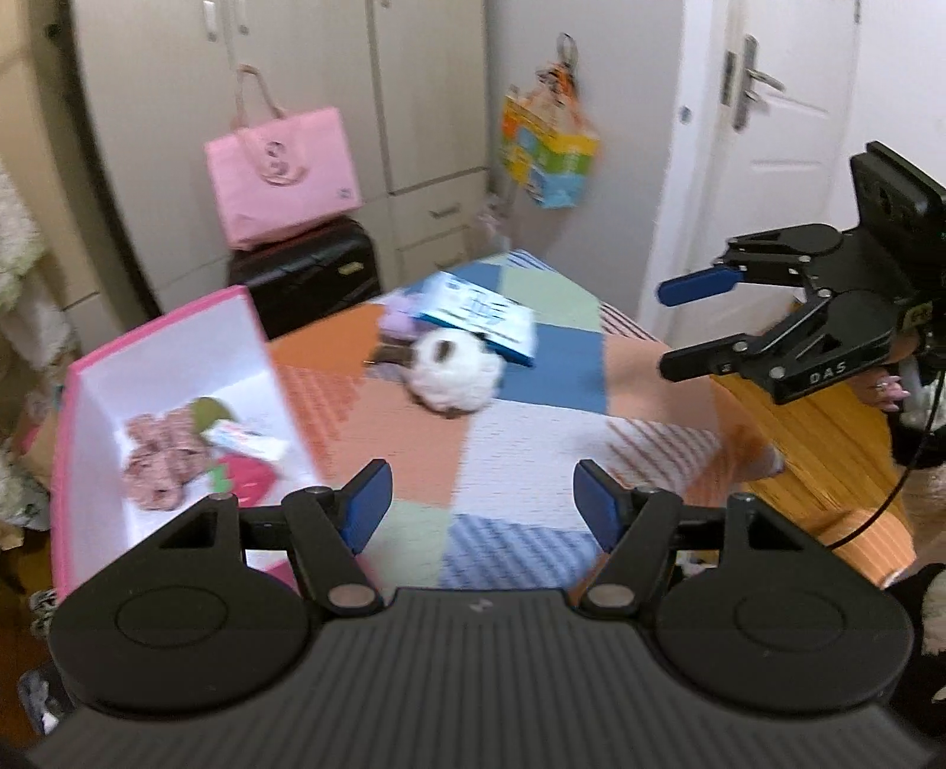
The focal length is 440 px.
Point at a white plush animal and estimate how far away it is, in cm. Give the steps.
Pixel: (454, 375)
Edge pixels: (412, 360), (498, 384)
Apparent size = √((498 - 412)² + (384 - 360)²) = 89 px
Actual size ≈ 7.7 cm
Depth = focal length · actual size / apparent size = 440 · 7.7 / 89 = 38.1 cm
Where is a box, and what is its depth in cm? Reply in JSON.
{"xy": [205, 348], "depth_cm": 38.1}
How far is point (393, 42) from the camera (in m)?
0.889
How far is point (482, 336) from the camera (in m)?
0.427
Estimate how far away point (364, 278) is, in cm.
99.5
